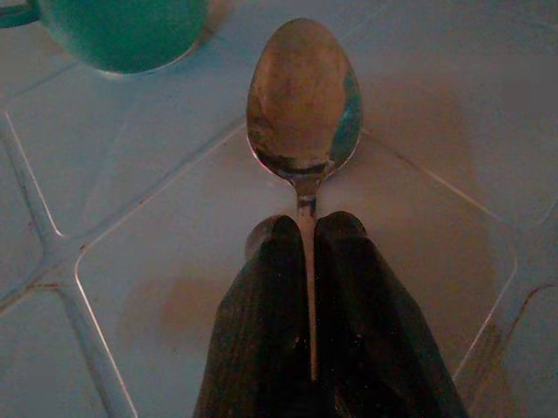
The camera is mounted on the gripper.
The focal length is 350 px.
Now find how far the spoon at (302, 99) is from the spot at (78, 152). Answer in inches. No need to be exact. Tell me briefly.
Straight line: 4 in.
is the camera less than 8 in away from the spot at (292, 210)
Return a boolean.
true
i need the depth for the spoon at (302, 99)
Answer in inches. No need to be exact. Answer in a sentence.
It's about 4 in away.
